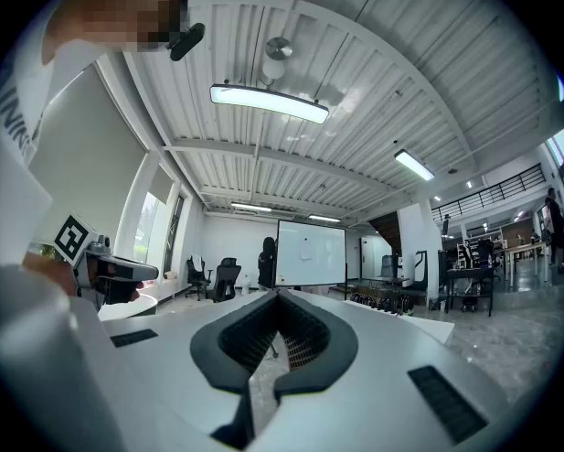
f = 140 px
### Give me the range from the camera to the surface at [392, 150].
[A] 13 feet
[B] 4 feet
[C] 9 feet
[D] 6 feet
D

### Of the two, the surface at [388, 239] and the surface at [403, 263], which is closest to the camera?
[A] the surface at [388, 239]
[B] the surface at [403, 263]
B

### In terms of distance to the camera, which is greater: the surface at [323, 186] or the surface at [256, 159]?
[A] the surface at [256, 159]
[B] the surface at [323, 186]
B

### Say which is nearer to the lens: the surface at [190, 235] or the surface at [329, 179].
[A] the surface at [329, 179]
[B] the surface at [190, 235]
A

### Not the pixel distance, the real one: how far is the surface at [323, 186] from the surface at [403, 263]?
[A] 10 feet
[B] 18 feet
A

